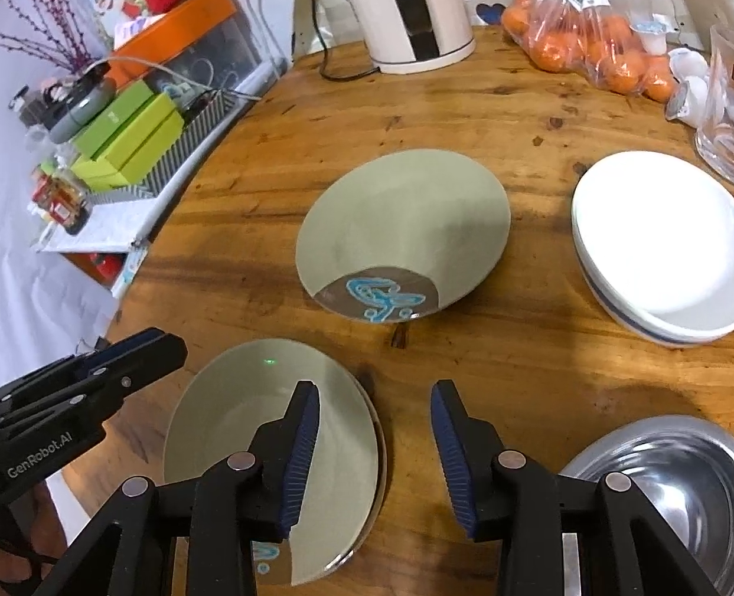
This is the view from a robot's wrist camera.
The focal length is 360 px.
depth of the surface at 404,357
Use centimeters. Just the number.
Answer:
20.9
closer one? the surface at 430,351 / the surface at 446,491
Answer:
surface at 446,491
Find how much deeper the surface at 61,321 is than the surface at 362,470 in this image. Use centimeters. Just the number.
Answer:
66.9
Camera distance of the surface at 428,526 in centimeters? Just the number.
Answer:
15.6
